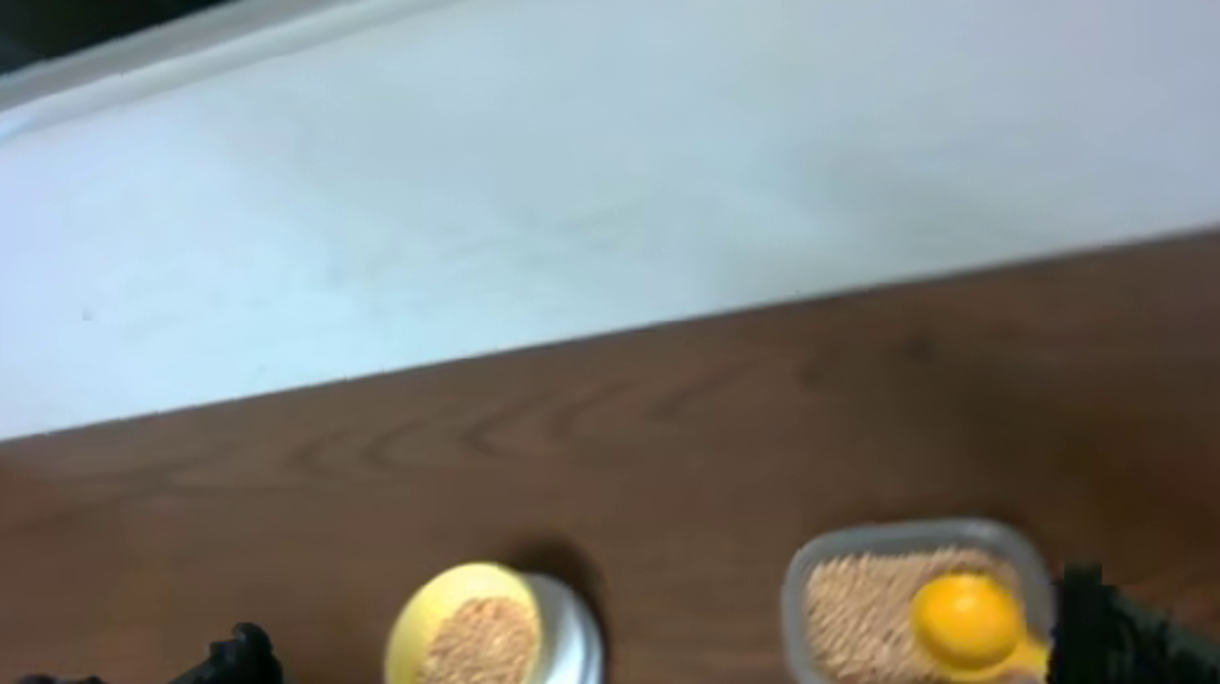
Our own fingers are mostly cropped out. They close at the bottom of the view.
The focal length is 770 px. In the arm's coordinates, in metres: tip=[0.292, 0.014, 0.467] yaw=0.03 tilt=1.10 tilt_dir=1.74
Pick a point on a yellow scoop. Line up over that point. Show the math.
Yellow scoop: at (975, 640)
Spot straight below the gripper: below the image
Gap right in the image: about 0.100 m
Gap up in the image: about 0.142 m
Image right, in the arm's axes = (cos(yaw), sin(yaw)) = (cos(0.03), sin(0.03)) = (1.000, 0.030)
Image up, in the arm's axes = (-sin(yaw), cos(yaw)) = (-0.030, 1.000)
Move = gap right * image right + gap up * image up = 0.100 * (1.000, 0.030) + 0.142 * (-0.030, 1.000) = (0.096, 0.145) m
Goal = tip + move = (0.292, 0.014) + (0.096, 0.145) = (0.388, 0.159) m
Length of the move = sqrt(0.096^2 + 0.145^2) = 0.174 m
Already lined up (within 0.02 m)? 0.174 >= 0.02, so no
